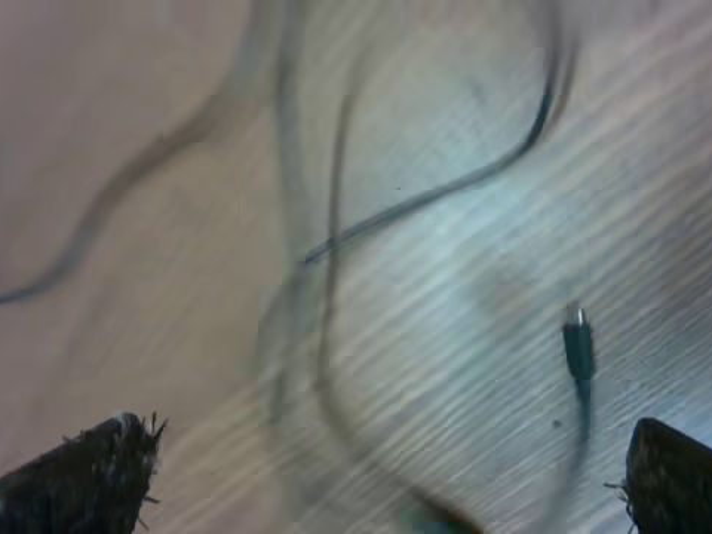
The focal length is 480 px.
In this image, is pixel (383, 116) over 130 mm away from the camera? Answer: yep
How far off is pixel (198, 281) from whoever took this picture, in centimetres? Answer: It's about 30.2 cm away.
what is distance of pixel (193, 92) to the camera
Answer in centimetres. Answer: It's roughly 29.0 cm from the lens.
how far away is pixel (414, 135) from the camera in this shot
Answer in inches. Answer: Somewhere near 9.3 in.
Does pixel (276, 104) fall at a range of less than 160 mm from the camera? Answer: nope
